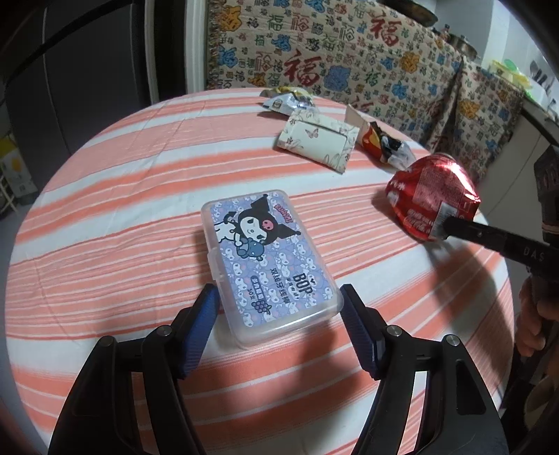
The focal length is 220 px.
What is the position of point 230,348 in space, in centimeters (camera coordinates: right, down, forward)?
(-2.7, 6.6, 10.7)

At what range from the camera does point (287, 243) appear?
12.1cm

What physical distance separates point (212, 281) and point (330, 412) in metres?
0.110

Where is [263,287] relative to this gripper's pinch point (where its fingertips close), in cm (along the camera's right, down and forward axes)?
(-0.7, -0.7, -2.8)

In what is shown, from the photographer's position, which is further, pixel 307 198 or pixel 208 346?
pixel 307 198

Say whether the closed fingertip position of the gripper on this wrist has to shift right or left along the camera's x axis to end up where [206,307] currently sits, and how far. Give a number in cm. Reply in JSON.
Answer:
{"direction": "left", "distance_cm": 3.4}

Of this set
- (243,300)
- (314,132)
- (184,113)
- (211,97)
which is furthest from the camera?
(211,97)

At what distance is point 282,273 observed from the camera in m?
0.109

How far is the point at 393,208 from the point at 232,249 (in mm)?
158

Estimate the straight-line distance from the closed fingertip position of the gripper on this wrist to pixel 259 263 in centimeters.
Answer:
2.9

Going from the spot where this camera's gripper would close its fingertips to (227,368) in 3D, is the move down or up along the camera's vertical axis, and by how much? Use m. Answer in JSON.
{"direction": "down", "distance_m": 0.041}

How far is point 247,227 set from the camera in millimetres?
123

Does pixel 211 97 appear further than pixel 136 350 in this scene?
Yes

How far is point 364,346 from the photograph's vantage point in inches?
2.96

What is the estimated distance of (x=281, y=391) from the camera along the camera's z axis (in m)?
0.095

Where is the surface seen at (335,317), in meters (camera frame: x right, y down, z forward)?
(0.037, 0.055, 0.126)

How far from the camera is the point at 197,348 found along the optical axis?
0.077m

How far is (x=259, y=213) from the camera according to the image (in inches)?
5.10

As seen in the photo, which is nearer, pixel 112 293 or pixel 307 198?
pixel 112 293

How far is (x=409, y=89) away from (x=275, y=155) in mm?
771

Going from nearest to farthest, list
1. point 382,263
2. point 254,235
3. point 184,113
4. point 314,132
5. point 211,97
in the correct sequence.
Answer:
1. point 254,235
2. point 382,263
3. point 314,132
4. point 184,113
5. point 211,97

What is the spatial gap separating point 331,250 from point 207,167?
0.460ft

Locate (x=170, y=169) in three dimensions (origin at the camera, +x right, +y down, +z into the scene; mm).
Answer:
(-108, -61, 191)

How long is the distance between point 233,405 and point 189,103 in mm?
406

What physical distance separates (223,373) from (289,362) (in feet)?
0.124

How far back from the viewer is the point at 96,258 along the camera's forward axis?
123 millimetres

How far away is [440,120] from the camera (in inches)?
25.22
